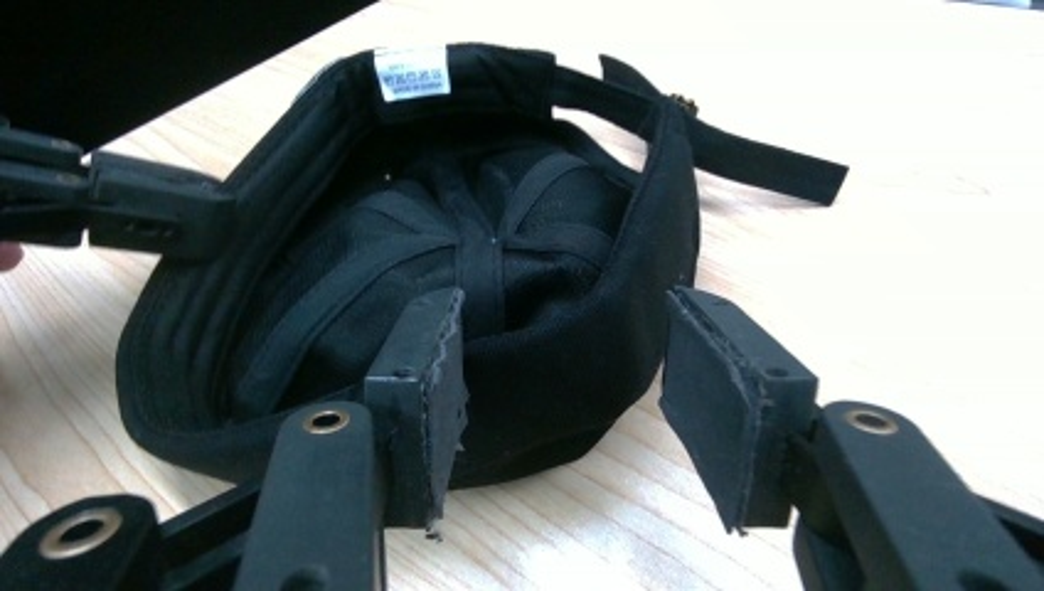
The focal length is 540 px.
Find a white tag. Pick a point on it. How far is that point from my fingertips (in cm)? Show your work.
Where the fingertips would meet: at (562, 336), depth: about 11.2 cm
White tag: at (412, 67), depth: about 20.9 cm
Ahead = object depth - fingertip depth = 20.9 - 11.2 = 9.7 cm
Right of the fingertips: about -5.1 cm
Down from the fingertips: about -9.8 cm
Distance = sqrt(ahead^2 + right^2 + down^2) = sqrt(9.7^2 + (-5.1)^2 + (-9.8)^2) = 14.7 cm
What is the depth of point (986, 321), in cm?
17.2
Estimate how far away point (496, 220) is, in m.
0.189
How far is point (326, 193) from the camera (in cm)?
21.1
